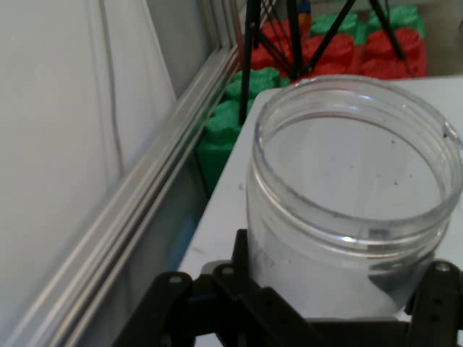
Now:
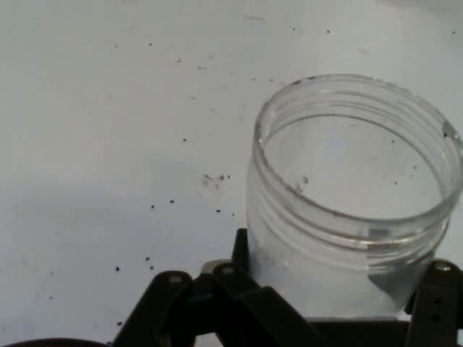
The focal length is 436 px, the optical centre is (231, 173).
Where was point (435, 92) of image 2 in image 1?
out of view
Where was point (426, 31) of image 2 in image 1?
out of view
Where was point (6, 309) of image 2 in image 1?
out of view
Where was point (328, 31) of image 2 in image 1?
out of view
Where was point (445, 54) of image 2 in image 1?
out of view
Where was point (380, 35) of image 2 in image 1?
out of view
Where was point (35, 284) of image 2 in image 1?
out of view
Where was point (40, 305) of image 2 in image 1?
out of view
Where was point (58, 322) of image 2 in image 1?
out of view
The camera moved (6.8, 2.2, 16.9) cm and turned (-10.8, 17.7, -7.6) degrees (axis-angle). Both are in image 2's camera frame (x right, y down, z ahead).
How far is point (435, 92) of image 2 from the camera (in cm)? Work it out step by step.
In image 1: out of view, so can't triangulate
Estimated depth ≈ 46.5 cm
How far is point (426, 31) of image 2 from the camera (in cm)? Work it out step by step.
In image 1: out of view, so can't triangulate
Estimated depth ≈ 54.7 cm
